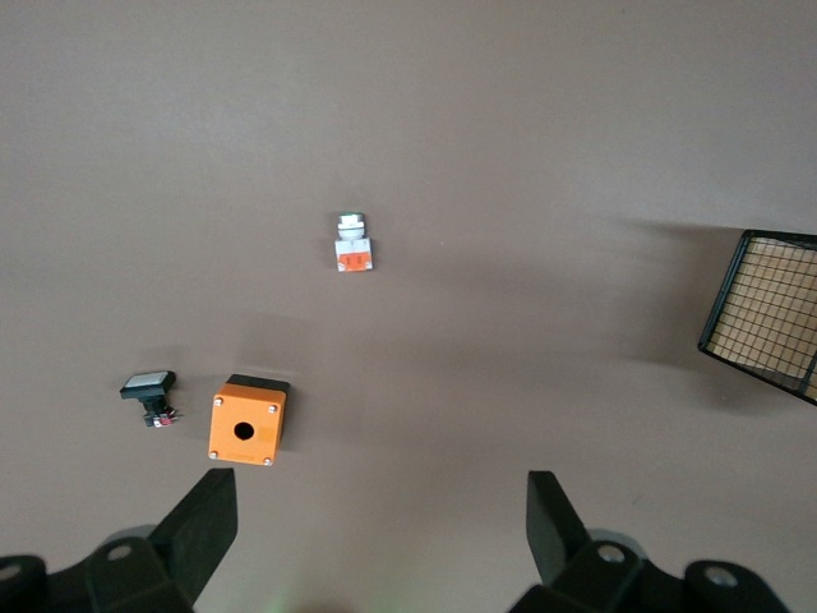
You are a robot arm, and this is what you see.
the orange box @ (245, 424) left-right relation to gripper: left
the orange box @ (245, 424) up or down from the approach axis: down
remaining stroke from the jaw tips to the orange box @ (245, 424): 38.3 centimeters
